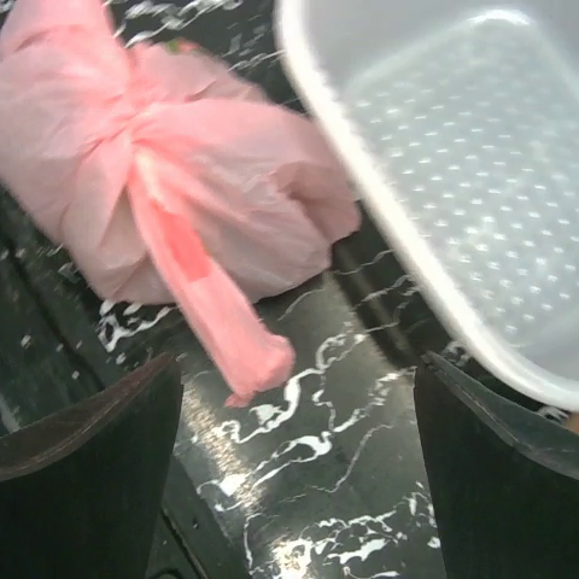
Prompt: what's the side-to-side gap from the fingers to the pink bag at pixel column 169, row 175
(1) left by 7.2 centimetres (2) right by 7.2 centimetres
Response: 1

Prompt: Determine the axial distance between the fingertips and the pink bag.
(1) 16.1 centimetres (2) 7.5 centimetres
Response: 1

